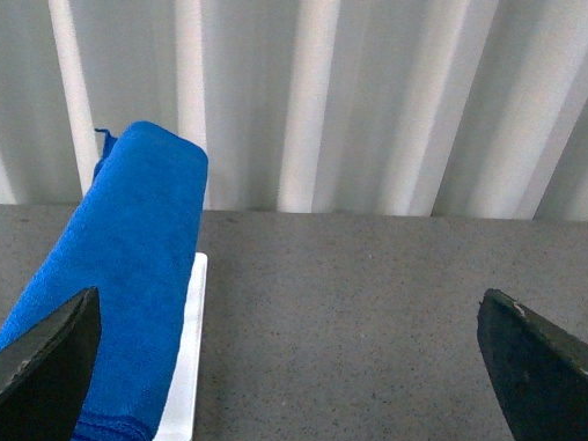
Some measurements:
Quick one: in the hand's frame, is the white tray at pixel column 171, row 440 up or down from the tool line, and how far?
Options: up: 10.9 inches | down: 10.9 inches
down: 10.9 inches
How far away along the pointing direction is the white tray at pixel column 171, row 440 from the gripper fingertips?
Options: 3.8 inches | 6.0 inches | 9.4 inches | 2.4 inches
6.0 inches
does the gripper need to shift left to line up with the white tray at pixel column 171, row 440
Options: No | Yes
Yes
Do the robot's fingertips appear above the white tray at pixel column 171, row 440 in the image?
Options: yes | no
yes
